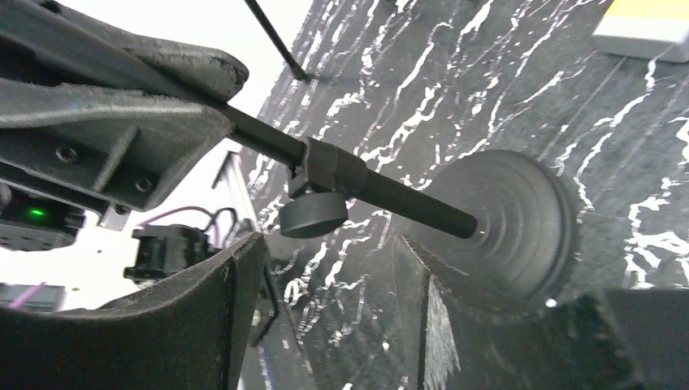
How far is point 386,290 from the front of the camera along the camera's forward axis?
0.292m

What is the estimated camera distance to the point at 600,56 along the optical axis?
0.207 metres

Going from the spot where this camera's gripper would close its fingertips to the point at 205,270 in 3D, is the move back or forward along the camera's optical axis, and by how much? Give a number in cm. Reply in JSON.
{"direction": "back", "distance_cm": 5.0}

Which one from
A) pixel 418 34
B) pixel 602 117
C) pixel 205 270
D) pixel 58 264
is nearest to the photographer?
pixel 205 270

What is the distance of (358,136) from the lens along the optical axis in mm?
382

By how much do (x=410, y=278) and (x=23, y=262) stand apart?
17.05 inches

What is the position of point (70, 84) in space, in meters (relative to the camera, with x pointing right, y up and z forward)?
(-0.092, 0.038, 0.116)

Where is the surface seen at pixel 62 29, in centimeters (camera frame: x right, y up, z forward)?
(-8.1, 4.8, 10.0)

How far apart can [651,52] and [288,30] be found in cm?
54.0

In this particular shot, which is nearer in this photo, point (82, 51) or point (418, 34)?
point (82, 51)

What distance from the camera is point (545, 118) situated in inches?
8.81

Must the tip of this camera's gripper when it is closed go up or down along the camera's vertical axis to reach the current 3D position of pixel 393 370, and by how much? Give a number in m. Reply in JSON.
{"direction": "down", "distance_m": 0.113}

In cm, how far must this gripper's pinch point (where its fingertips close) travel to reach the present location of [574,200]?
14.8

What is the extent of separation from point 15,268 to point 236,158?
38.3 cm

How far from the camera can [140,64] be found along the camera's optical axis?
0.111m

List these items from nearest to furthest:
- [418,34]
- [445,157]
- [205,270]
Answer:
[205,270] < [445,157] < [418,34]

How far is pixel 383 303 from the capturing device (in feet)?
0.954

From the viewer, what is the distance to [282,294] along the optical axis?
0.422 m

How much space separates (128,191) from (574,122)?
24.3 cm

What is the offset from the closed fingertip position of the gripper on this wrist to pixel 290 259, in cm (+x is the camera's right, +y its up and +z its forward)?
(-5.8, -5.6, 27.7)

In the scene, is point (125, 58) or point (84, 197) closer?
point (125, 58)

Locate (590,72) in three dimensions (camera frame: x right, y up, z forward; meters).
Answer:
(0.147, 0.076, 0.209)

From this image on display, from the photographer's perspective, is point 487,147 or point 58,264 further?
point 58,264

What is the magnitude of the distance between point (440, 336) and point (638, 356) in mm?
44

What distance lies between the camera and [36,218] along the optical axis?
23.5 cm

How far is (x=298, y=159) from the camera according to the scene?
145 mm

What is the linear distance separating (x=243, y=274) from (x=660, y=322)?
101mm
